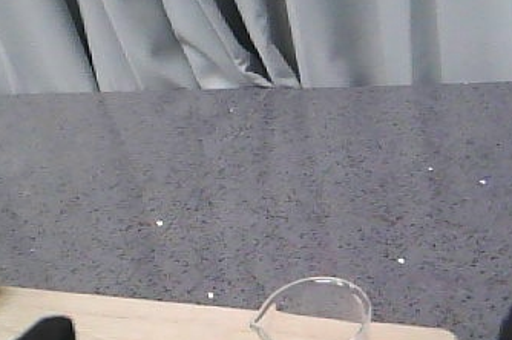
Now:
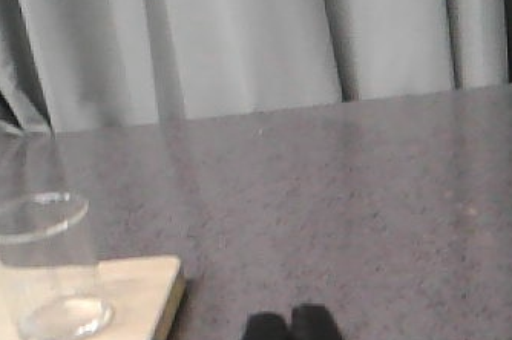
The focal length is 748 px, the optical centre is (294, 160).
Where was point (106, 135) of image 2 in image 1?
[355, 98]
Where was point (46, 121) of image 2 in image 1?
[295, 76]
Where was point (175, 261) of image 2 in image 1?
[451, 338]
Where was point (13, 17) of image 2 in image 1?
out of view
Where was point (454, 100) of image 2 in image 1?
out of view
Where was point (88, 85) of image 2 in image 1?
[340, 39]
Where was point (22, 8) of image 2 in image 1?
out of view
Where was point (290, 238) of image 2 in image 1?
out of view
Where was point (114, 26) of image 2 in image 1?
out of view
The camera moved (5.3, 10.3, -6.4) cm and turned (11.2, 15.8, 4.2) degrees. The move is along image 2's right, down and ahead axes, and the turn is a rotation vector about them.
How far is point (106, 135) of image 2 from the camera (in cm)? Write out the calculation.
Same point in image 1: (355, 98)
Lens distortion: small
With the camera's turn undone = (355, 98) rotated by (-11.2, -15.8, -4.2) degrees = (147, 249)
Disparity in y = 249 − 135 = 114 px
Pixels from centre = 249 − 160 = 89 px
Depth = (focal length × move down − pixels from centre × move ahead) ÷ disparity = (748 × 10.3 − 89 × (-6.4)) ÷ 114 = (7704.4 − (-569.6)) ÷ 114 = 8274 ÷ 114 = 72.6 cm
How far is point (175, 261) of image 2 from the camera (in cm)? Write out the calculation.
Same point in image 1: (451, 338)
Lens distortion: small
With the camera's turn undone = (451, 338) rotated by (-11.2, -15.8, -4.2) degrees = (264, 492)
Disparity in y = 492 − 261 = 231 px
Pixels from centre = 492 − 160 = 332 px
Depth = (focal length × move down − pixels from centre × move ahead) ÷ disparity = (748 × 10.3 − 332 × (-6.4)) ÷ 231 = (7704.4 − (-2124.8)) ÷ 231 = 9829.2 ÷ 231 = 42.6 cm
